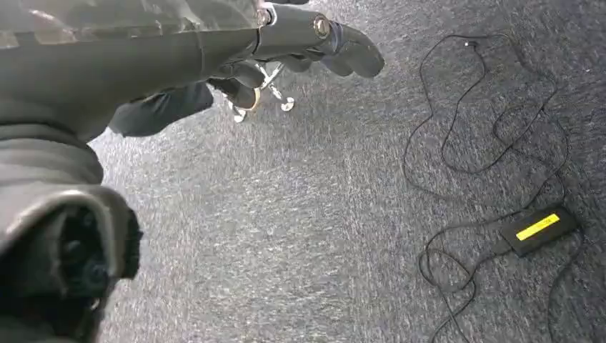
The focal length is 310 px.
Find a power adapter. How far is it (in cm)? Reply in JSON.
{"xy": [535, 228], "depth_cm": 55.4}
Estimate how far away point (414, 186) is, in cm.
71.9
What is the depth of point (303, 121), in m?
0.97
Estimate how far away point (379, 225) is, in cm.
72.7
